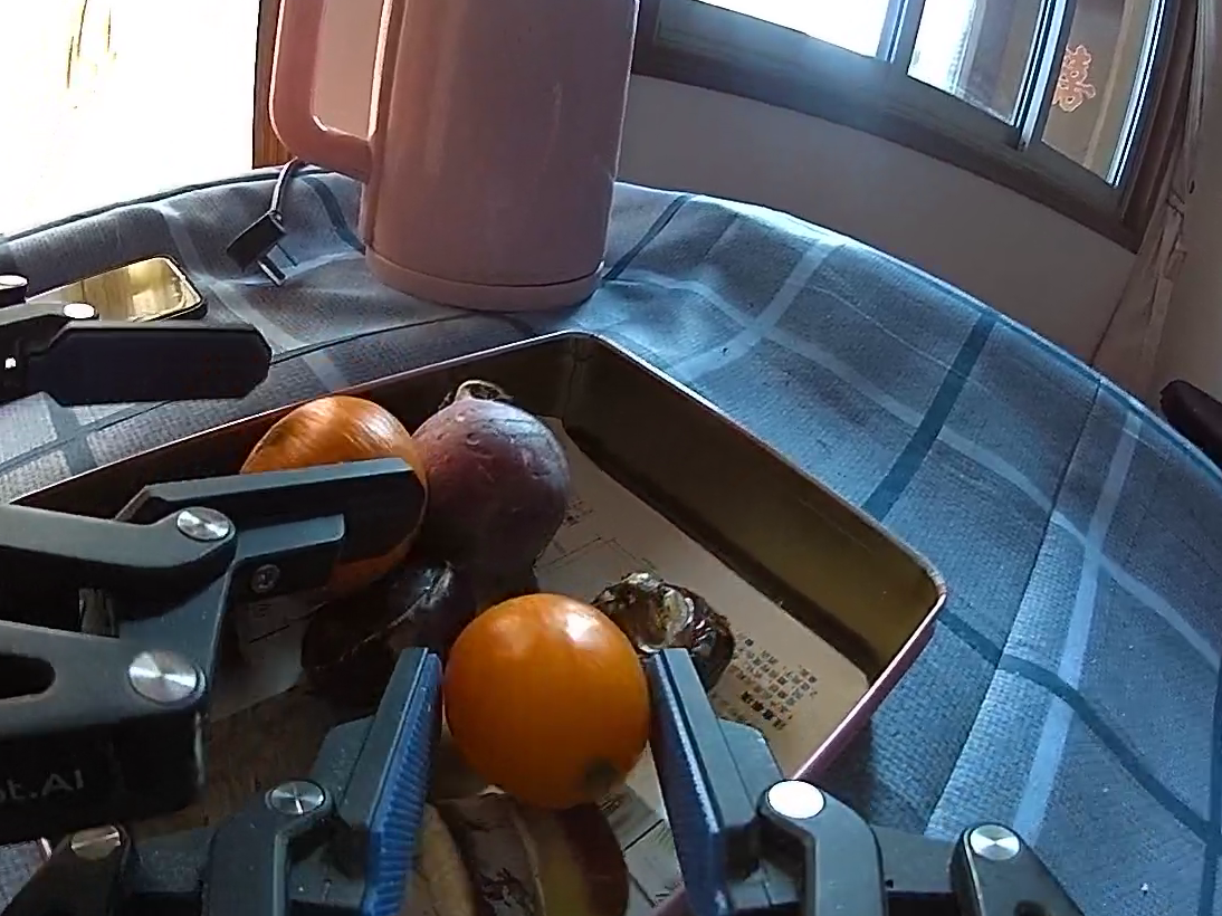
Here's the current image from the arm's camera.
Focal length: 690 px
If the robot picked up the tin tray located at (807, 549), it would carry it to the pink kettle by moving it to the left in the frame.
The position of the orange fruit located at (545, 689), relative to the tin tray located at (807, 549) in the camera's left/right, up/down and forward/back directions, is 78 mm to the left, 14 mm down and 87 mm back.
toward the pink kettle, the camera-relative depth direction for the orange fruit located at (545, 689): farther
The vertical direction in the picture that takes the tin tray located at (807, 549) to the pink kettle is up.
